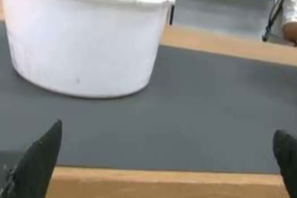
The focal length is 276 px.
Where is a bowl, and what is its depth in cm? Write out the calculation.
Position in the image: (83, 41)
Endpoints: (2, 10), (157, 51)
Size in the image = √((157 − 2)² + (51 − 10)²) = 160 px
Actual size ≈ 19.0 cm
Distance = focal length × actual size ÷ size in the image = 276 × 19.0 ÷ 160 = 32.8 cm
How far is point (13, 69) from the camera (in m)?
0.376
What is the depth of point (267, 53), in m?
0.780
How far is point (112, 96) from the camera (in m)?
0.356
